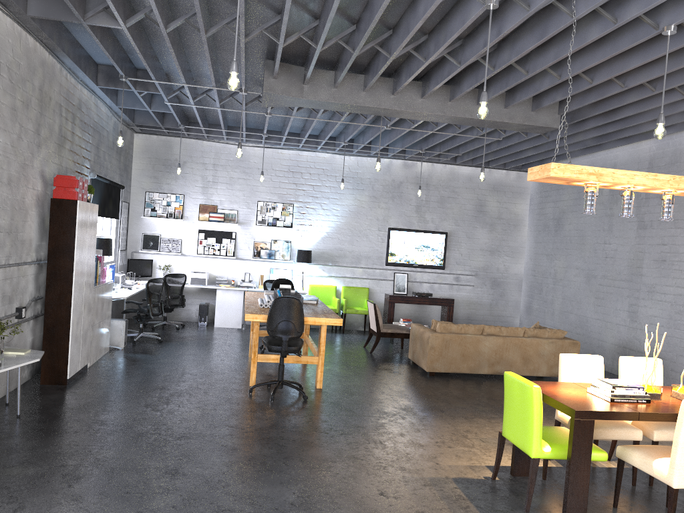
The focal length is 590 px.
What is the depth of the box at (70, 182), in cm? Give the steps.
Edge pixels: (53, 180), (82, 183)
Actual span ≈ 32.7 cm
Apparent span = √((82 - 53)² + (183 - 180)²) = 29 px
Depth = focal length × actual span / apparent span = 590 × 32.7 / 29 = 665.3 cm
